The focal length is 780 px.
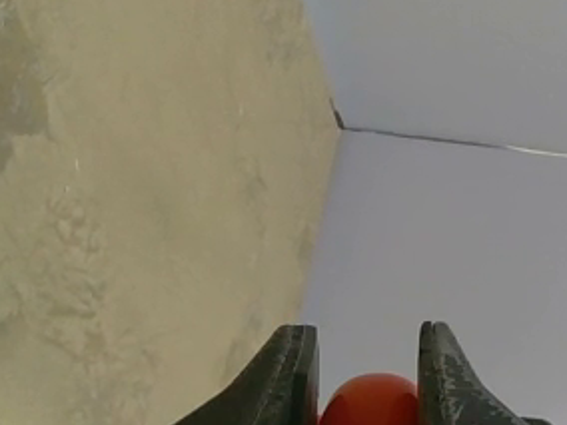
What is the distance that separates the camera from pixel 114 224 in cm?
40.8

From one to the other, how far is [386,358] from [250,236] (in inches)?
9.84

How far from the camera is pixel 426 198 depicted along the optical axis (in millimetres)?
858

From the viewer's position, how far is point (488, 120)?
0.818m

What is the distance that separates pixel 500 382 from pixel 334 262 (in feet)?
0.707

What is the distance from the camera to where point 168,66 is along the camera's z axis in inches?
17.48

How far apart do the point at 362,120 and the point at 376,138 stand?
31 mm

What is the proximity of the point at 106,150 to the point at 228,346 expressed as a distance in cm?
25.1

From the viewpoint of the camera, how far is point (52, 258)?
36.1 centimetres

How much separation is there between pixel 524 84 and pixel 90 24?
1.638ft

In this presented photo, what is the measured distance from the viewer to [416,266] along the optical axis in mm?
826

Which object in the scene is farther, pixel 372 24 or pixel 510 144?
pixel 510 144

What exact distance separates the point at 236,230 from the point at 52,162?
0.812 ft

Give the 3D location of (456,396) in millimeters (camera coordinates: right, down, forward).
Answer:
(23, 24, 101)

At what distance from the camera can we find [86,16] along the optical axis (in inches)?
14.12

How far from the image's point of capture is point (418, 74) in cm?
77.2

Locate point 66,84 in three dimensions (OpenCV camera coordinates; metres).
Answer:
(-0.091, -0.055, 0.353)

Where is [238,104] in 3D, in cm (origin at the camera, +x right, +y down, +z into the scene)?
(-2.9, -7.6, 55.7)

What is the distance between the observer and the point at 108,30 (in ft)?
1.242
